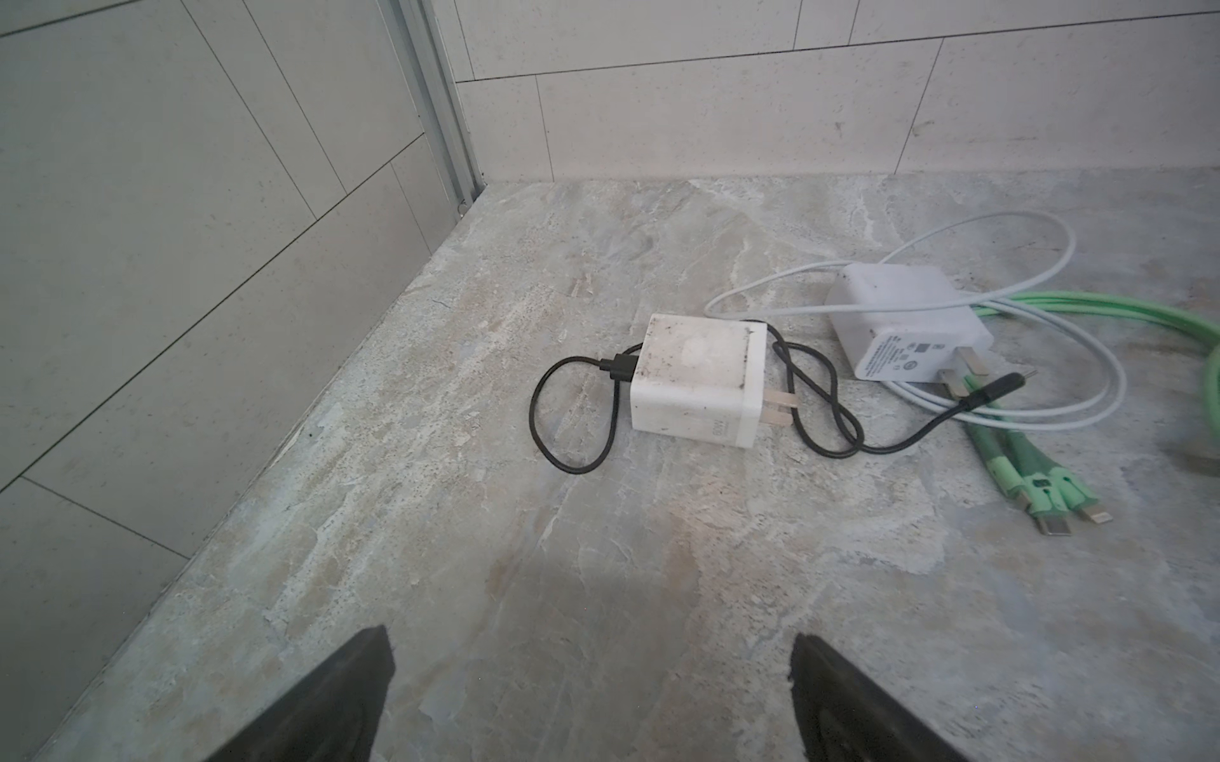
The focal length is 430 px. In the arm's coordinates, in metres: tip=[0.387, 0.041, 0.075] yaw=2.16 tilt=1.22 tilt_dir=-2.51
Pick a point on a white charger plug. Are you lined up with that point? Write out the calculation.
White charger plug: at (696, 380)
Where the gripper would land, going straight down: (613, 714)
Gap right in the picture ≈ 0.046 m
Gap up in the picture ≈ 0.108 m
Picture right, in the arm's axes = (cos(yaw), sin(yaw)) = (cos(2.16), sin(2.16)) = (-0.556, 0.831)
Picture up, in the arm's axes = (-sin(yaw), cos(yaw)) = (-0.831, -0.556)
Move = gap right × picture right + gap up × picture up = 0.046 × (-0.556, 0.831) + 0.108 × (-0.831, -0.556) = (-0.115, -0.022) m
New position = tip + move = (0.387, 0.041) + (-0.115, -0.022) = (0.272, 0.019) m
Length of the move = √((-0.115)² + (-0.022)²) = 0.117 m
Lined up (within 0.02 m)? 0.117 ≥ 0.02, so no
